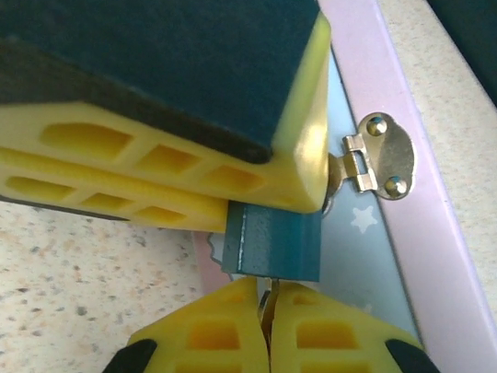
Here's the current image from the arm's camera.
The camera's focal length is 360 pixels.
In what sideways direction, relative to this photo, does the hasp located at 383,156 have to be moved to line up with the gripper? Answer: Left.
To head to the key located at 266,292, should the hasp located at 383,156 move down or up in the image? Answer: Down.
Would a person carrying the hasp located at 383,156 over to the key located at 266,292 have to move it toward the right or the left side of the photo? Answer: Left.
